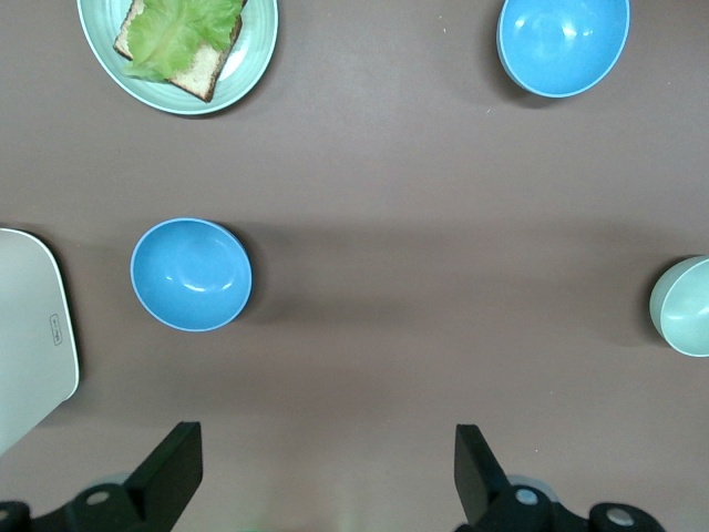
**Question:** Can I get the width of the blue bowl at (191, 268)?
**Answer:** 5.3 inches

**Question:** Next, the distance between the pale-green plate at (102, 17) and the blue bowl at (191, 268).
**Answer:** 11.3 inches

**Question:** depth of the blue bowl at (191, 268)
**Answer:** 21.1 inches

